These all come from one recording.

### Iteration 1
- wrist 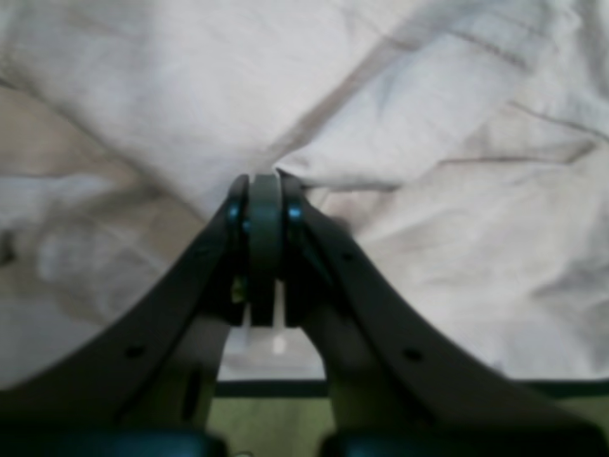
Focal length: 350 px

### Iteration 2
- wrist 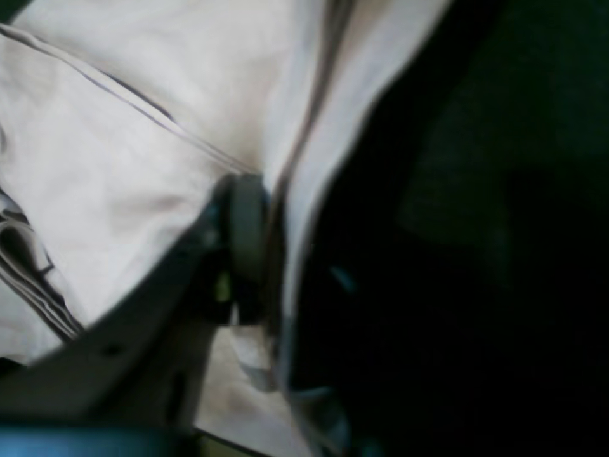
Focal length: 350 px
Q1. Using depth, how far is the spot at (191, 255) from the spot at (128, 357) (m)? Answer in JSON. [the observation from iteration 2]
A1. {"result_m": 0.032}

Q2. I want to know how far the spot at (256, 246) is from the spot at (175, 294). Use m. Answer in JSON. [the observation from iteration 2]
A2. {"result_m": 0.029}

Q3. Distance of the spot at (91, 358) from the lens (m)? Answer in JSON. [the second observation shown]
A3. {"result_m": 0.052}

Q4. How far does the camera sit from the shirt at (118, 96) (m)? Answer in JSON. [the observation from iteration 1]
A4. {"result_m": 0.121}

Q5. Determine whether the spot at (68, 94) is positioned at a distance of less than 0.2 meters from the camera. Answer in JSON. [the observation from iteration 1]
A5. {"result": true}

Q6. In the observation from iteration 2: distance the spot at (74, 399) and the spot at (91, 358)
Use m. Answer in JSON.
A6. {"result_m": 0.009}

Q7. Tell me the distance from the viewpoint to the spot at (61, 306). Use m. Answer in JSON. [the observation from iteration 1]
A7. {"result_m": 0.146}

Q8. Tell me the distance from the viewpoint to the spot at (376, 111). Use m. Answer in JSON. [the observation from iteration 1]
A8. {"result_m": 0.131}

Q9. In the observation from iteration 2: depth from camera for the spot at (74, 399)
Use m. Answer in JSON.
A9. {"result_m": 0.044}

